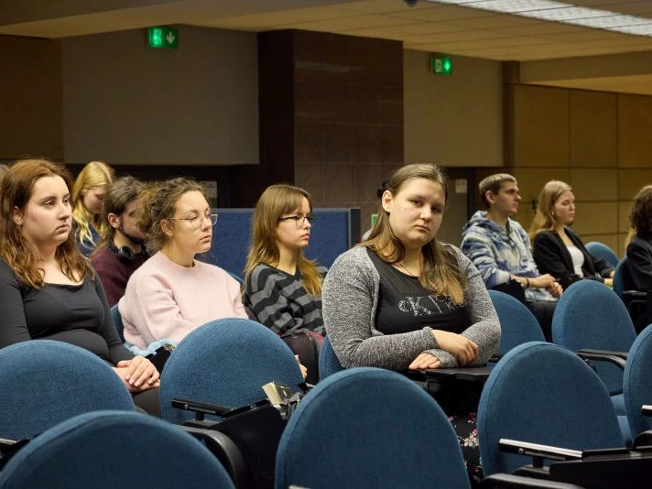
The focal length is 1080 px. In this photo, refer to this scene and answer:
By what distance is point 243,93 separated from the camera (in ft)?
31.1

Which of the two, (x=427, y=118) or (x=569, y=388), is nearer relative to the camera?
(x=569, y=388)

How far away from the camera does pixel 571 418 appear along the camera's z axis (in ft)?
8.67

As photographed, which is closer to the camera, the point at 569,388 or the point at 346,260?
the point at 569,388

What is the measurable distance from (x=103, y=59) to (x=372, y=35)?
2.52 m

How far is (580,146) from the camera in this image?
505 inches

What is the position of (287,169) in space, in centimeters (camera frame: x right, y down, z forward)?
(-34, -65, 946)

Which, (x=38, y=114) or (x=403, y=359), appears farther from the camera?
(x=38, y=114)

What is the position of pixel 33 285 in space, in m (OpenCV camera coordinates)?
(-0.85, 0.12, 3.15)

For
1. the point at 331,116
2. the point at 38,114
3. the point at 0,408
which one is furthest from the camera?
the point at 331,116

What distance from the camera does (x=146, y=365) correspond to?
3386mm

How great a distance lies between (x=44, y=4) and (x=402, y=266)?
15.7ft

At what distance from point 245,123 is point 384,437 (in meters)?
7.58

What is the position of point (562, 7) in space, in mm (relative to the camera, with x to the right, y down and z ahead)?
(1833, -1833, 8381)

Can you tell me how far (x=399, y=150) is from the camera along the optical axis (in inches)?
408

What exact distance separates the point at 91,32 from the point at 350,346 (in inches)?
211

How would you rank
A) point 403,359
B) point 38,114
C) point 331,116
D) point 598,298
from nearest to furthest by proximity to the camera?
point 403,359 < point 598,298 < point 38,114 < point 331,116

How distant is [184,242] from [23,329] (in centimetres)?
100

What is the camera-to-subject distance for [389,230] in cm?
332

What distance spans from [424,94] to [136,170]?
3.44 meters

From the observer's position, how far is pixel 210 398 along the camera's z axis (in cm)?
294

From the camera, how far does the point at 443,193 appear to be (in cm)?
333

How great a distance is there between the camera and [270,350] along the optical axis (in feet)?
10.0
